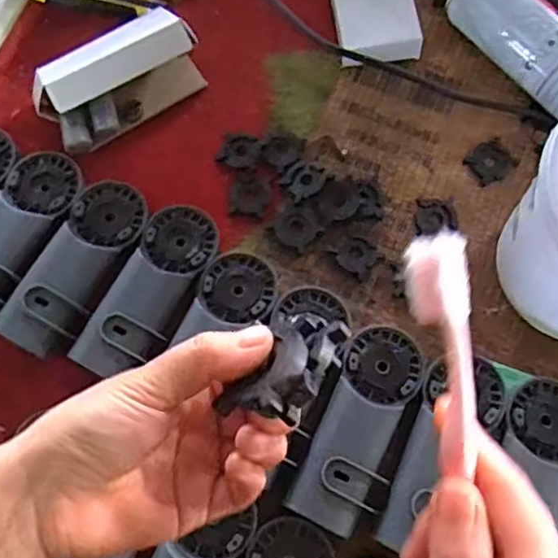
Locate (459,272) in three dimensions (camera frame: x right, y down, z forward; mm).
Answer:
(64, -2, 227)

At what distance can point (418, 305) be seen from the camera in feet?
0.77

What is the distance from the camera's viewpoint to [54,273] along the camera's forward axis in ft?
1.71

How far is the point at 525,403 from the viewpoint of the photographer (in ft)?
1.68

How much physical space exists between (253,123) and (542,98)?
0.868ft

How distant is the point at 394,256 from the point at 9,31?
16.87 inches

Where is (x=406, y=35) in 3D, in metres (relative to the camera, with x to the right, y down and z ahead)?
(0.121, -0.231, 0.596)

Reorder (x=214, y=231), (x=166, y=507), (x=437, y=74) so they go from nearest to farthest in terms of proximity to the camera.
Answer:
(x=166, y=507), (x=214, y=231), (x=437, y=74)

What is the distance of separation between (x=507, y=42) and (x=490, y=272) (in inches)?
8.06

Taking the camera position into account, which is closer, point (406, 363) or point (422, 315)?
point (422, 315)

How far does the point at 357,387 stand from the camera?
0.51m

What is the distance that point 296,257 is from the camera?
57.2 centimetres

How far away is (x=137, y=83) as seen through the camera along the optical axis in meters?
0.59

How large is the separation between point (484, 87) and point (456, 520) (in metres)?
0.48

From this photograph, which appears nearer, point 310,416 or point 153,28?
point 310,416

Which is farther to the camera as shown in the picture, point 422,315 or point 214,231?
point 214,231

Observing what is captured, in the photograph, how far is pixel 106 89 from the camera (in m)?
0.57

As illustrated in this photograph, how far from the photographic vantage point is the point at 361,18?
0.61 m

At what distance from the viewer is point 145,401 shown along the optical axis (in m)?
0.25

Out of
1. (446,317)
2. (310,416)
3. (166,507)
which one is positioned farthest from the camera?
(310,416)

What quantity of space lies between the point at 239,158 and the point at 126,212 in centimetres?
12.0

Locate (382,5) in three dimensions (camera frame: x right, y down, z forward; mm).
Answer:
(100, -264, 606)
